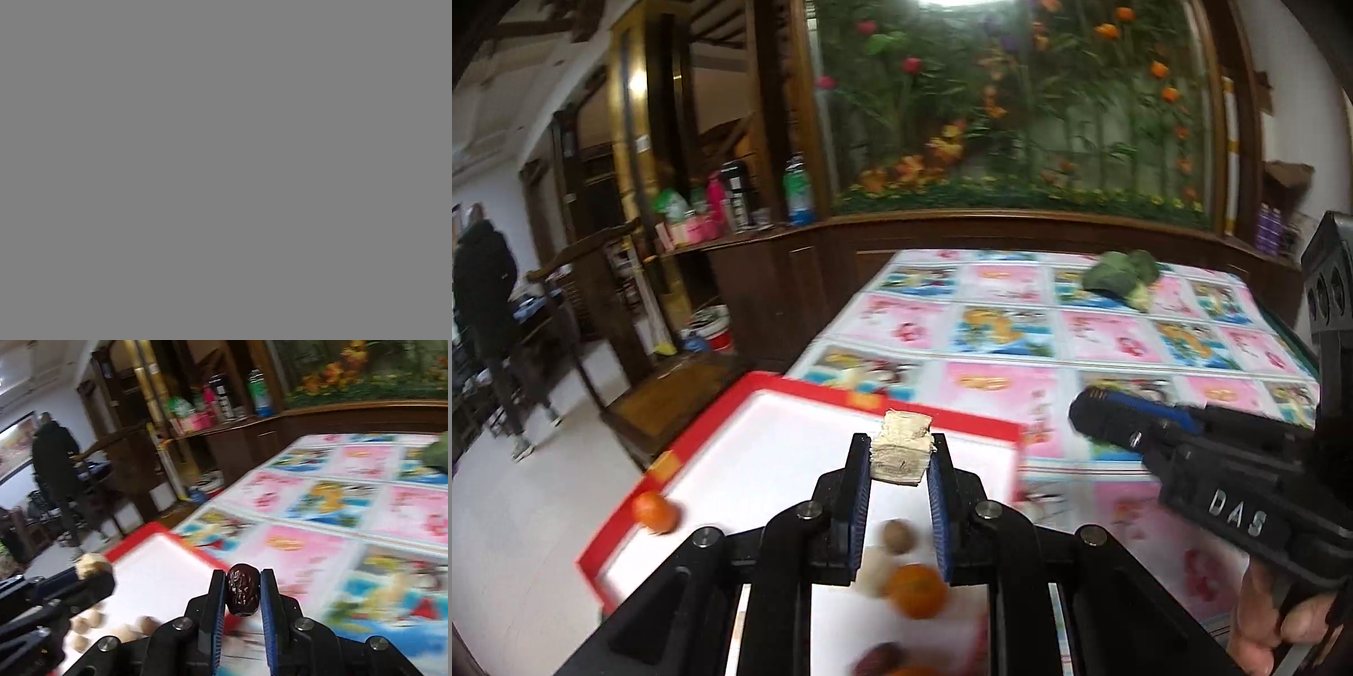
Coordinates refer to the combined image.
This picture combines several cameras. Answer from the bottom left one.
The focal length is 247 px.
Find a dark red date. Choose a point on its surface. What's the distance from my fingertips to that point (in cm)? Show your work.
Where the fingertips would meet: at (242, 583), depth ≈ 12.9 cm
Dark red date: at (242, 590), depth ≈ 11.2 cm
Ahead = object depth - fingertip depth = 11.2 - 12.9 = -1.7 cm
Right of the fingertips ≈ 0.0 cm
Down from the fingertips ≈ -0.2 cm
Distance = sqrt(ahead^2 + right^2 + down^2) = sqrt((-1.7)^2 + 0.0^2 + (-0.2)^2) = 1.7 cm
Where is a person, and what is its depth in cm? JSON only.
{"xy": [54, 476], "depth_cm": 203.8}
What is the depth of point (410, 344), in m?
0.733
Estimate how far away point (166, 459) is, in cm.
208.0
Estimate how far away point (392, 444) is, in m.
0.431
